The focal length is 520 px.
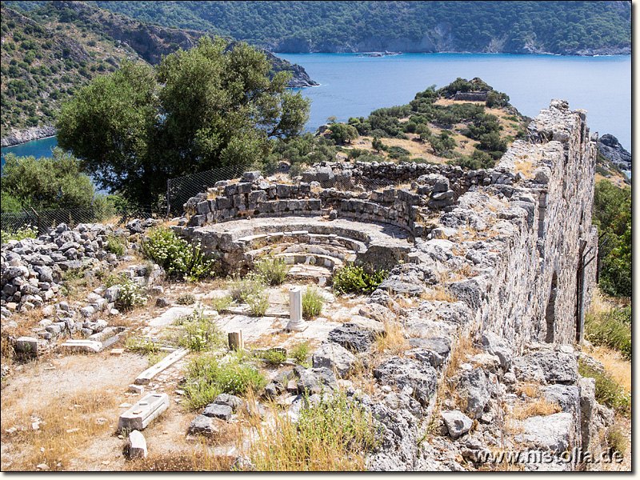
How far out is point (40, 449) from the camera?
19.6 ft

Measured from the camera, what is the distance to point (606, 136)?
1950 inches

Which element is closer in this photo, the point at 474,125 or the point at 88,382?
the point at 88,382

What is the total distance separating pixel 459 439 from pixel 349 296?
25.1 ft

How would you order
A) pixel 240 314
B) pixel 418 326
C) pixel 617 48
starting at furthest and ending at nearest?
pixel 617 48 → pixel 240 314 → pixel 418 326

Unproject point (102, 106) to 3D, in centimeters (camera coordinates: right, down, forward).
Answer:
(-920, -567, 2222)

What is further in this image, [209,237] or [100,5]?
[100,5]

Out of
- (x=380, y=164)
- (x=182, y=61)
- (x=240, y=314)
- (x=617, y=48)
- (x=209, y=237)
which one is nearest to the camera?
(x=240, y=314)

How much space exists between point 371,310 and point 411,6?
77.2 meters

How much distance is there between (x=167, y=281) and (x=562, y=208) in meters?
10.4

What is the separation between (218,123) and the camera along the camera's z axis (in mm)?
21969

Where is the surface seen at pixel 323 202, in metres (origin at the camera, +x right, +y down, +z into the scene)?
(0.11, -1.18, 16.25)

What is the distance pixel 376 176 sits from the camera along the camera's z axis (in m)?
18.5

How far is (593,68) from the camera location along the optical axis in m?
35.2

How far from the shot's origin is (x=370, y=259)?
1289 cm

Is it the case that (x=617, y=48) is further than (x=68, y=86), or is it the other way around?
(x=68, y=86)

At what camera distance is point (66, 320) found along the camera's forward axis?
32.5 ft

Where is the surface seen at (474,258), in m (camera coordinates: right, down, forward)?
(2.12, 0.26, 7.18)

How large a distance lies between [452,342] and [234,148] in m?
17.5

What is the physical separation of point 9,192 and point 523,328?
2869cm

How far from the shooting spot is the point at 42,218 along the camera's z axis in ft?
52.5

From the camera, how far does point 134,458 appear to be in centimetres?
588

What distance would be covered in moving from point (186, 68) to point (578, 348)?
1735cm
